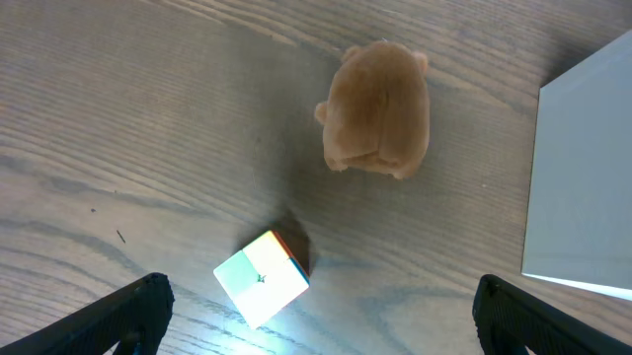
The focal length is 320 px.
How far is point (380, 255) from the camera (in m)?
0.281
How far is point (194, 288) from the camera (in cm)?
27.0
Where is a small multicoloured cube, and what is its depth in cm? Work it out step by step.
Position in the image: (262, 276)
Endpoints: (232, 300), (293, 257)
Size in pixels = √((293 - 232)² + (300 - 257)²) = 75 px
True size ≈ 5.1 cm
Depth = focal length × true size / size in pixels = 320 × 5.1 / 75 = 21.8 cm
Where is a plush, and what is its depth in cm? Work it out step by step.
Position in the image: (373, 112)
Endpoints: (372, 43), (372, 171)
Size in pixels = 171 - 43 = 128 px
True size ≈ 9.8 cm
Depth = focal length × true size / size in pixels = 320 × 9.8 / 128 = 24.5 cm
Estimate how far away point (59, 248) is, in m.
0.273
